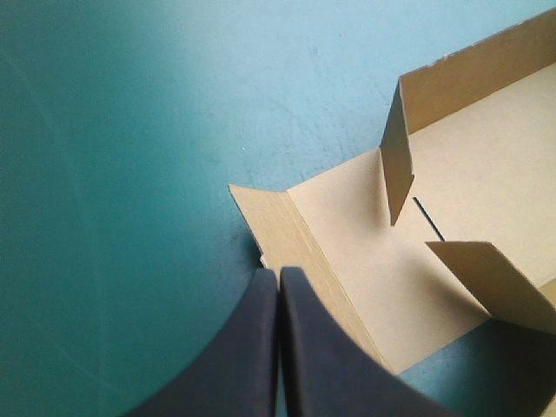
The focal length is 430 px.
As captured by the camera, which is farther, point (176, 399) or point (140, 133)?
point (140, 133)

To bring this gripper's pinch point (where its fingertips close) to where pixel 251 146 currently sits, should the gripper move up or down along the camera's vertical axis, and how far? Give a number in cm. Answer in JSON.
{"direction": "up", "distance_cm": 7.1}

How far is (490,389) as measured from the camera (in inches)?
13.41

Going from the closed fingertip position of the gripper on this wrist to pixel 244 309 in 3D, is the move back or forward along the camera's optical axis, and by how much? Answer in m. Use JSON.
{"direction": "back", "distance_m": 0.027}

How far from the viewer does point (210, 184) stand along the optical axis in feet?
1.32

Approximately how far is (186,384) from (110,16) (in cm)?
48.3

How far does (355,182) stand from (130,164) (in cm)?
21.1

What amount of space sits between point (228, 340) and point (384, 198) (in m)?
0.33

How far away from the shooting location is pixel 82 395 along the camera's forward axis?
33.4 cm

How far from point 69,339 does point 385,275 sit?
263 millimetres

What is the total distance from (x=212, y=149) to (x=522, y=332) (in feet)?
1.02

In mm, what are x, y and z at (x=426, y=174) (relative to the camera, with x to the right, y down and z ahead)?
(138, -12, 392)

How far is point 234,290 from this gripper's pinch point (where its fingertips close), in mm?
257

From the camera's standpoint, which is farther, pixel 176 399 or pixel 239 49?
pixel 239 49

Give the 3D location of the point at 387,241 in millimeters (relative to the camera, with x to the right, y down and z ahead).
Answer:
(99, 47, 375)

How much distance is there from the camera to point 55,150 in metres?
0.41

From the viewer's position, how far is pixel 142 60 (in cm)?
44.8

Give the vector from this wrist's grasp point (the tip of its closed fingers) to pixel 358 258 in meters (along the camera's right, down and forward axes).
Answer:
(0.070, 0.030, 0.250)

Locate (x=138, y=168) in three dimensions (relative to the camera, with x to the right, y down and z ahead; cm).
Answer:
(-12.8, -1.8, 40.4)

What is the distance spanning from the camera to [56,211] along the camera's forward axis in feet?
1.27

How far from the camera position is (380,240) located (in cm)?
37.6

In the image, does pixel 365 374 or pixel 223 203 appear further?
pixel 223 203

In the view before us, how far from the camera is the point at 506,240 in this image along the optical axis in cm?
36.8

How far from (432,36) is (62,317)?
1.483 feet

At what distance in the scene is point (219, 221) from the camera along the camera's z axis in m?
0.39
